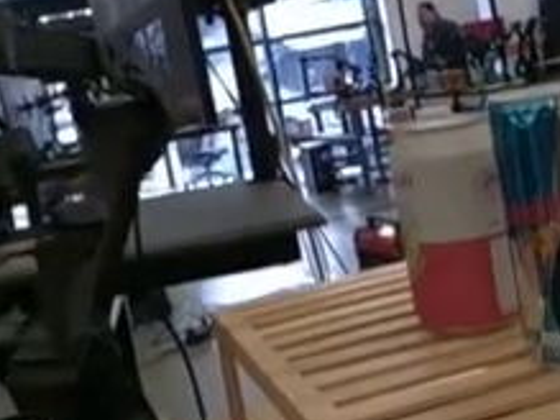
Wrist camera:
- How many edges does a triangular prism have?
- A triangular prism has nine edges.
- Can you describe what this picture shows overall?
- A slatted wooden table stands in the foreground with a white and pinkish-red can and a blue, patterned container on it. On the left is dark equipment beside a grey flat surface, with a cable hanging down. Behind them is a bright, blurry workspace with large windows, desks and a person in dark clothing.
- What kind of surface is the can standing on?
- A slatted wooden tabletop
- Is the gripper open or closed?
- It can't be clearly told from this photo
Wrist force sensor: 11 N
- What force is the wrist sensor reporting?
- The wrist sensor is reporting a force of 11 N.
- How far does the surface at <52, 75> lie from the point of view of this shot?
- 66 cm
